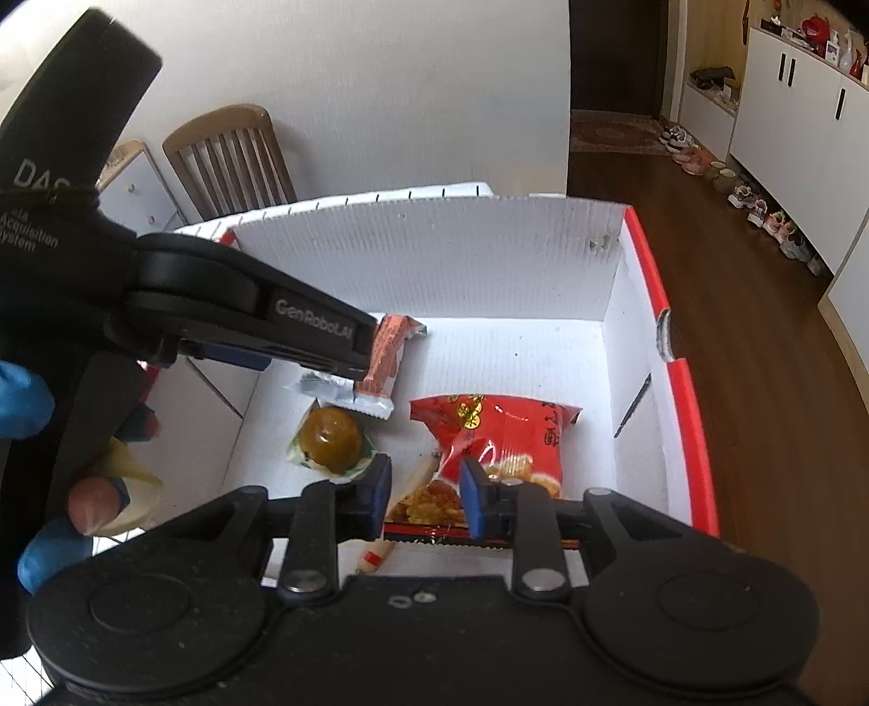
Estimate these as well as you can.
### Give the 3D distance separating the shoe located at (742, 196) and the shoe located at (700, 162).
36.5 cm

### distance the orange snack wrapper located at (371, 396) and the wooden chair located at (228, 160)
112.5 cm

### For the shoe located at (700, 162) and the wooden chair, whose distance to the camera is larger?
the shoe

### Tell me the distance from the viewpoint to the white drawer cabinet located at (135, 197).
90.9 cm

